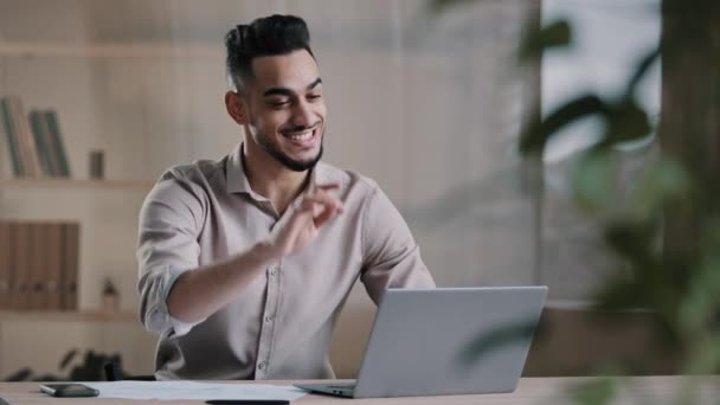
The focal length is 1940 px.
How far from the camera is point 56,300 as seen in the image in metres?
6.67

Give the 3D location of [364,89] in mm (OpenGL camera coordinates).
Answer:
(15, 400, -6875)

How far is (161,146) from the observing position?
679 centimetres

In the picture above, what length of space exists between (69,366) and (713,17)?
6.45 m

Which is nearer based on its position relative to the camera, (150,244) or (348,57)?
(150,244)

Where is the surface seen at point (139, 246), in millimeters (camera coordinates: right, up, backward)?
(-457, -92, -4021)

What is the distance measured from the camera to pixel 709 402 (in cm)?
55

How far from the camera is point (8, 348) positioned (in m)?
6.84

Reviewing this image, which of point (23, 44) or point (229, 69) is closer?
point (229, 69)

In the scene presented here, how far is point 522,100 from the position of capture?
666cm

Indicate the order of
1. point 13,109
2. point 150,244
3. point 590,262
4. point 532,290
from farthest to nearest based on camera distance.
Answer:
point 13,109
point 150,244
point 532,290
point 590,262

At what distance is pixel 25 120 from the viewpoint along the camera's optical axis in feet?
21.9

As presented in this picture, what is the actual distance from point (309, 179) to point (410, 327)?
122 cm

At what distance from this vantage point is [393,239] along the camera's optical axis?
4261 millimetres

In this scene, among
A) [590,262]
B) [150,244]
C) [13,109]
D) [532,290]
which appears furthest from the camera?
[13,109]

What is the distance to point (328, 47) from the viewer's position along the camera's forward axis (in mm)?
6856

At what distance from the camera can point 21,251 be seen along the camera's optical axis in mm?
6665

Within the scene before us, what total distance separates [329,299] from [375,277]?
0.48 feet

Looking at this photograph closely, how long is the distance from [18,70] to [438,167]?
1525 mm

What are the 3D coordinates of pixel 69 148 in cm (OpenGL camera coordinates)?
(-102, 19, -680)

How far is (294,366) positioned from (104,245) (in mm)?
2854

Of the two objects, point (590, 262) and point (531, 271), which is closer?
point (590, 262)

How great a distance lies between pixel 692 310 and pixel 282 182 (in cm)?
374
